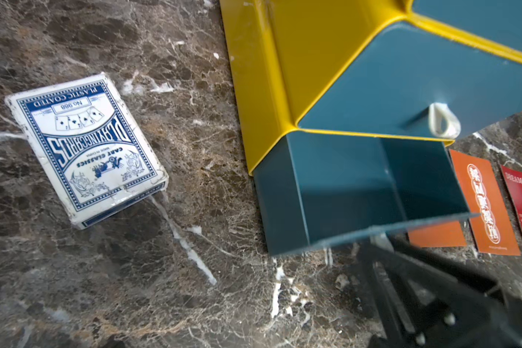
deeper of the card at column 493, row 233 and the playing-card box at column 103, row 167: The card.
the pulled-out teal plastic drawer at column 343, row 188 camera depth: 25.4 cm.
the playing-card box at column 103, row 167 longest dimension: 9.3 cm.
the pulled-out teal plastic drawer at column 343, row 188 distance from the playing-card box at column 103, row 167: 21.6 cm.
